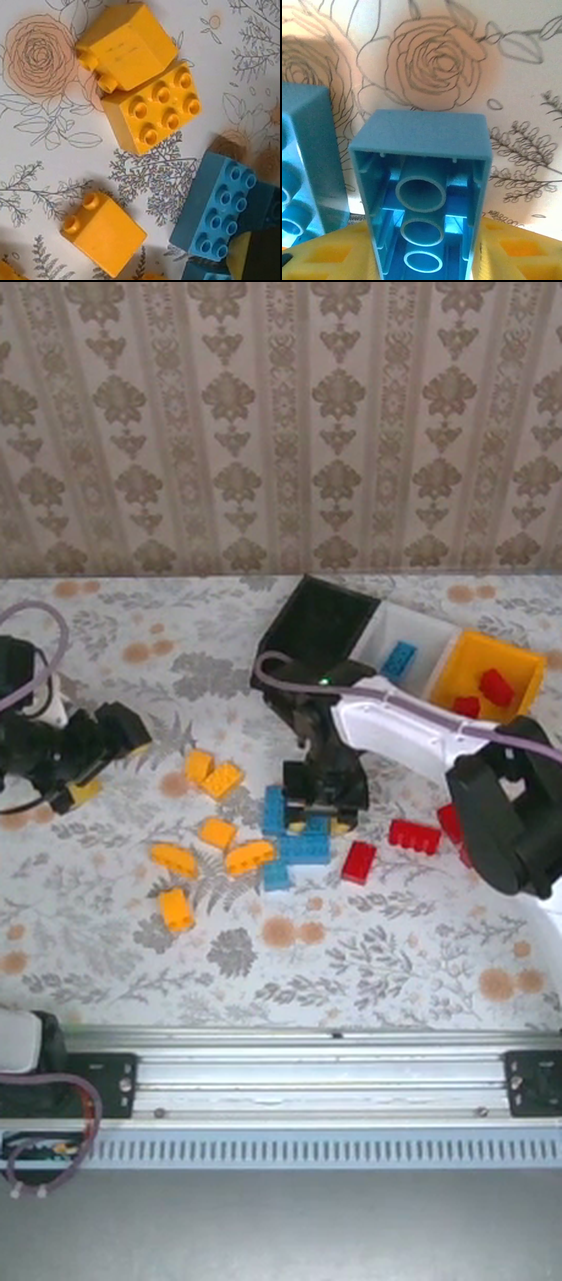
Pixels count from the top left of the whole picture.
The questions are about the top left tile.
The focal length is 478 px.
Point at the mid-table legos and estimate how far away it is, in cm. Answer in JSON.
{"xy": [147, 107], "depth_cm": 24.4}
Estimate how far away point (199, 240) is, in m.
0.29
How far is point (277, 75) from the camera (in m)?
0.33
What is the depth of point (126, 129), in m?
0.25
